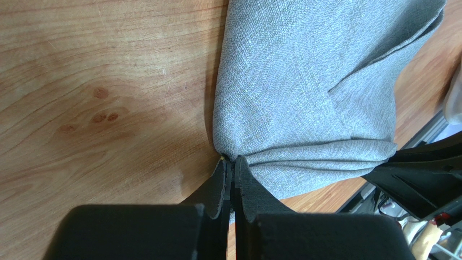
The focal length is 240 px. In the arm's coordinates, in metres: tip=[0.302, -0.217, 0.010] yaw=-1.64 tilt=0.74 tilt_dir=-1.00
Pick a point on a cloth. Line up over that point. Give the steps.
Cloth: pixel (316, 53)
Spot straight below the gripper: (228, 158)
Gap right in the image ≈ 0.074 m
Gap up in the image ≈ 0.060 m
Image right, in the arm's axes = (cos(yaw), sin(yaw)) = (cos(-1.64), sin(-1.64)) = (-0.069, -0.998)
Image up, in the arm's axes = (-sin(yaw), cos(yaw)) = (0.998, -0.069)
Move = gap right × image right + gap up × image up = 0.074 × (-0.069, -0.998) + 0.060 × (0.998, -0.069) = (0.055, -0.078) m
Target = tip + move = (0.302, -0.217) + (0.055, -0.078) = (0.357, -0.295) m
Distance to move = √(0.055² + (-0.078)²) = 0.095 m
Lined up to begin with (within 0.02 m)? 0.095 ≥ 0.02, so no
